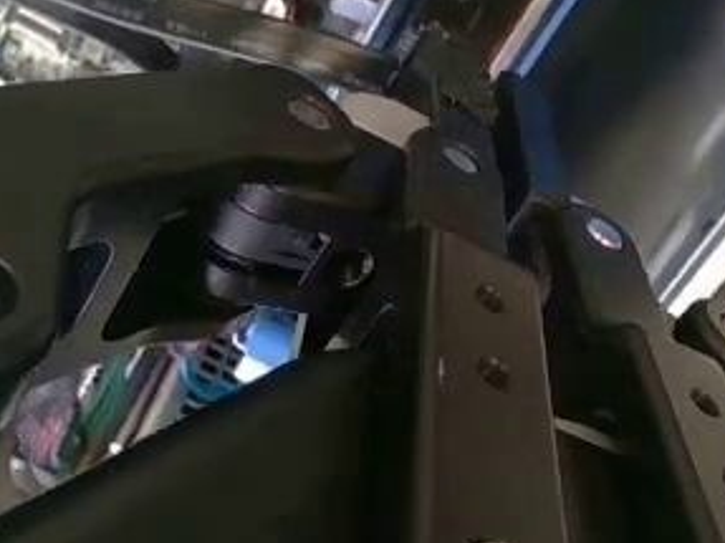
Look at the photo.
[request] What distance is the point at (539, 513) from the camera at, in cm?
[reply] 7.3
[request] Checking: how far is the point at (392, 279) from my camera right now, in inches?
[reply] 3.9
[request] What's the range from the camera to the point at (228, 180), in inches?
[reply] 3.9
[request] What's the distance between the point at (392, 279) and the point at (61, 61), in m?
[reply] 0.246
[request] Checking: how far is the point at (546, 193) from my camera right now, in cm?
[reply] 13.1
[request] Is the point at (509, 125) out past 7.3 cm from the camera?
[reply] yes
